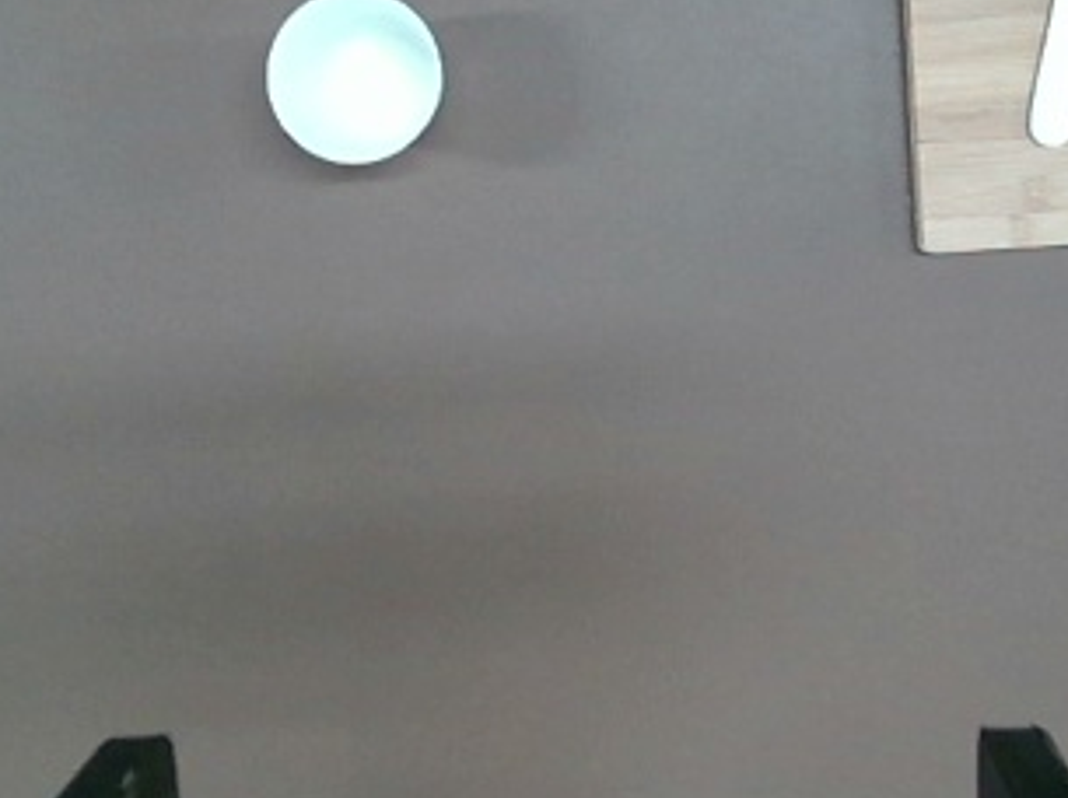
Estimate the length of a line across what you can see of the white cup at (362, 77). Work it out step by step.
Real span ~ 7.6 cm
Edges: (267, 77), (439, 77)
Span in pixels = 439 - 267 = 172 px
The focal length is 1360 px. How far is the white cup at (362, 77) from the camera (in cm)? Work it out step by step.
Distance from the camera = focal length * real span / span in pixels = 1360 * 7.6 / 172 = 60.1 cm
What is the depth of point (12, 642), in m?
0.697
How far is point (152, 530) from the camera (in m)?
0.693
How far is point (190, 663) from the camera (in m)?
0.698
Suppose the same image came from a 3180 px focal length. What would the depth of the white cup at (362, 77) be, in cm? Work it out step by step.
Distance from the camera = focal length * real span / span in pixels = 3180 * 7.6 / 172 = 140.5 cm
